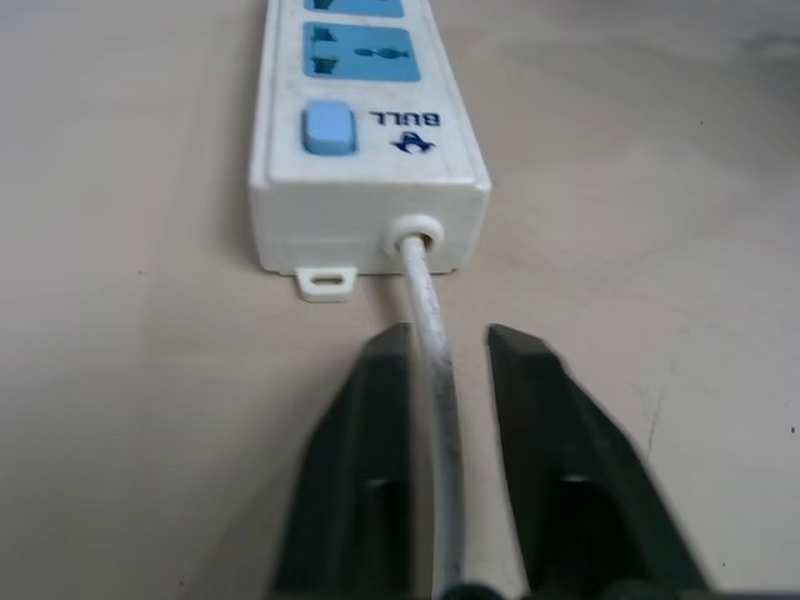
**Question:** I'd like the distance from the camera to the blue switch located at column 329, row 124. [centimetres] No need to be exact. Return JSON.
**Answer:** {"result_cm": 11}

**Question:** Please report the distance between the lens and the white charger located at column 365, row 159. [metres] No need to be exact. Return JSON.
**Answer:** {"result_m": 0.11}

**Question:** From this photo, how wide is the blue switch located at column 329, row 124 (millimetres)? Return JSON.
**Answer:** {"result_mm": 12}

